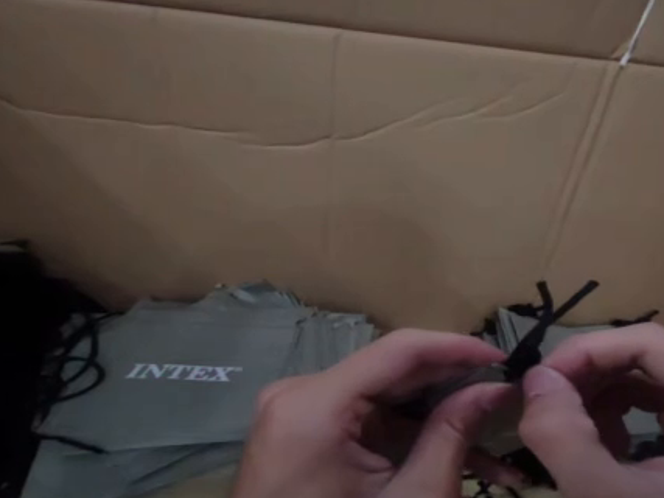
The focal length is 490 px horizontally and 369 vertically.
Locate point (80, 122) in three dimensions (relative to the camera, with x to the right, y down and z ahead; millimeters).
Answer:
(-225, -155, 517)

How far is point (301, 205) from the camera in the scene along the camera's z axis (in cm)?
53.5

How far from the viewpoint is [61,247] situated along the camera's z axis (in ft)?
1.995

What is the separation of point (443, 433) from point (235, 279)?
0.466 m

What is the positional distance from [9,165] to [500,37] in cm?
49.0

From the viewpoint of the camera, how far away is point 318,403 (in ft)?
0.487

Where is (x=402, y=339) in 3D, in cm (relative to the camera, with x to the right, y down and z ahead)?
(2.5, 4.1, 16.8)

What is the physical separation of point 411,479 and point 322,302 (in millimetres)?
459

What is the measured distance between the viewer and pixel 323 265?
1.891 ft

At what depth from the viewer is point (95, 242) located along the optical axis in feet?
1.958

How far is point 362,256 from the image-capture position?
56.1 centimetres

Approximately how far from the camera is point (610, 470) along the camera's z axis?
0.130m

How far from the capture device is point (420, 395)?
0.622 ft

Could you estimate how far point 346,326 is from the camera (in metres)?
0.547

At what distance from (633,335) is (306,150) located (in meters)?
0.400

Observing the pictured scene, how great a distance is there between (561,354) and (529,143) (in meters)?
0.366

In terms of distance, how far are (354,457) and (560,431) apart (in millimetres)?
64

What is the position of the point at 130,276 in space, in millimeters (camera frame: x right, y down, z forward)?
(-222, 43, 621)
